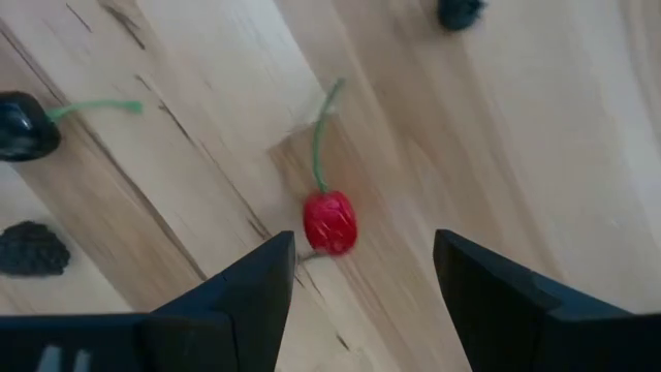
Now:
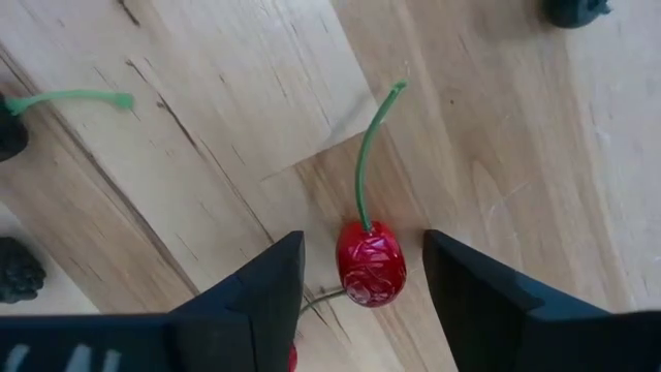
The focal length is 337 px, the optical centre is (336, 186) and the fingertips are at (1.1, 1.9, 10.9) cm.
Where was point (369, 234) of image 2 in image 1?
[325, 197]
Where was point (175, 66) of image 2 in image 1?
[171, 76]
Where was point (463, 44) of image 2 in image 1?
[386, 46]
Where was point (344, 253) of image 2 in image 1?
[308, 215]
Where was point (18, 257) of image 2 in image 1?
[48, 241]
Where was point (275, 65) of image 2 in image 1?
[245, 70]
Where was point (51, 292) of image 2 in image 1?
[73, 270]
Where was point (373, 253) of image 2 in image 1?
[330, 212]
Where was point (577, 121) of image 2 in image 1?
[482, 103]
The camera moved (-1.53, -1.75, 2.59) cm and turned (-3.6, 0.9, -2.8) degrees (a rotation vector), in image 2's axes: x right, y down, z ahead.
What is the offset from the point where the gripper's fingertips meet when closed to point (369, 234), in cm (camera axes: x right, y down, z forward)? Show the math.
In image 1: (325, 197)
Lens distortion: small
Corrected for the turn = (325, 197) rotated by (3.6, -0.9, 2.8) degrees = (320, 175)
Parallax in y = 175 − 234 = -59 px
Pixels from centre = 175 − 186 = -11 px
Depth = (focal length × move down − pixels from centre × move ahead) / parallax = (337 × (-1.75) − (-11) × 2.59) / (-59) = (-589.75 − (-28.49)) / (-59) = -561.26 / (-59) = 9.5 cm
Right of the camera = (x − centre x) × depth / focal length = (369 − 336) × 9.5 / 337 = 0.9 cm
Down from the camera = (y − centre y) × depth / focal length = (234 − 186) × 9.5 / 337 = 1.4 cm
From the fingertips = (right, down, depth) − fingertips = (0.9, 1.4, 9.5) − (1.1, 1.9, 10.9) = (-0.2, -0.5, -1.4) cm
Between the fingers? yes
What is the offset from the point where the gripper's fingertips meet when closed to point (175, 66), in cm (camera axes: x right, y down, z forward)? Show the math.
In image 1: (171, 76)
Lens distortion: small
Corrected for the turn = (171, 76) rotated by (3.6, -0.9, 2.8) degrees = (167, 43)
Parallax in y = 43 − 66 = -23 px
Pixels from centre = 43 − 186 = -143 px
Depth = (focal length × move down − pixels from centre × move ahead) / parallax = (337 × (-1.75) − (-143) × 2.59) / (-23) = (-589.75 − (-370.37)) / (-23) = -219.38 / (-23) = 9.5 cm
Right of the camera = (x − centre x) × depth / focal length = (175 − 336) × 9.5 / 337 = -4.5 cm
Down from the camera = (y − centre y) × depth / focal length = (66 − 186) × 9.5 / 337 = -3.4 cm
From the fingertips = (right, down, depth) − fingertips = (-4.5, -3.4, 9.5) − (1.1, 1.9, 10.9) = (-5.6, -5.3, -1.4) cm
Between the fingers? no
